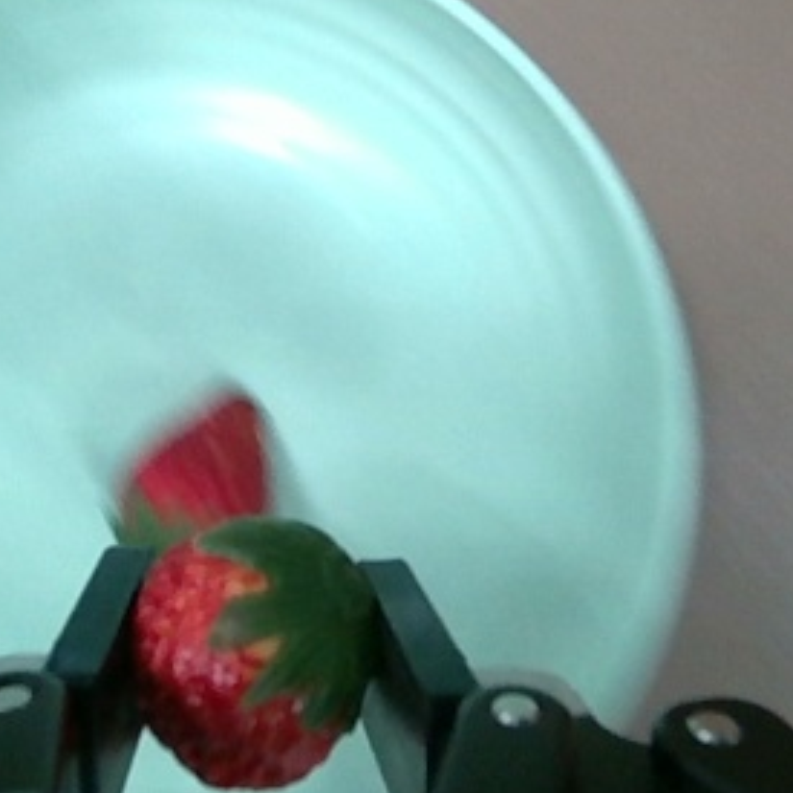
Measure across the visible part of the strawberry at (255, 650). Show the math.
Physical size ≈ 3.2 cm
Edge pixels: (255, 517), (255, 788)
Size in pixels = 788 − 517 = 271 px
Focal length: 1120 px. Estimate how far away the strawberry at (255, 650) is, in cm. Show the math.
Depth = focal length × physical size ÷ size in pixels = 1120 × 3.2 ÷ 271 = 13.2 cm
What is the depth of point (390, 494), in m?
0.225
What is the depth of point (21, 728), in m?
0.112
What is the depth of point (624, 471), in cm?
20.7
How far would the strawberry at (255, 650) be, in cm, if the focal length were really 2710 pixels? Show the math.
Depth = focal length × physical size ÷ size in pixels = 2710 × 3.2 ÷ 271 = 32.0 cm
